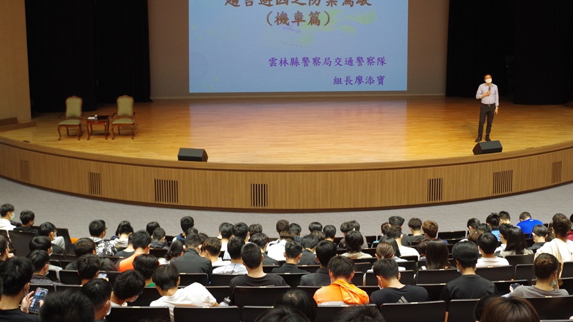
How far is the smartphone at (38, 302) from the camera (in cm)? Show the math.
Edges: (43, 288), (31, 313)
Real size across the line of sight ~ 18.5 cm
Apparent size = sqrt((43 - 31)**2 + (313 - 288)**2) = 28 px
Focal length ~ 770 px
Depth = focal length * real size / apparent size = 770 * 18.5 / 28 = 508.8 cm
